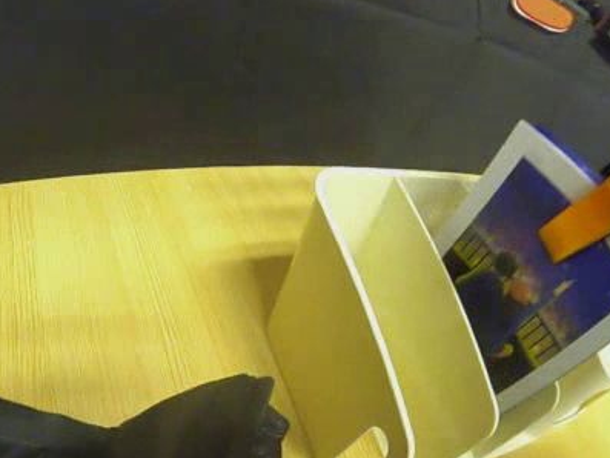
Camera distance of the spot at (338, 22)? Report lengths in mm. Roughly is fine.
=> 538 mm
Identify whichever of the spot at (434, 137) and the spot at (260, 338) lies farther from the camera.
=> The spot at (434, 137)
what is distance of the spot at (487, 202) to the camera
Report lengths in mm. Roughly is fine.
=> 384 mm
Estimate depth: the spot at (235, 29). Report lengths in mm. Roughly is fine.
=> 500 mm
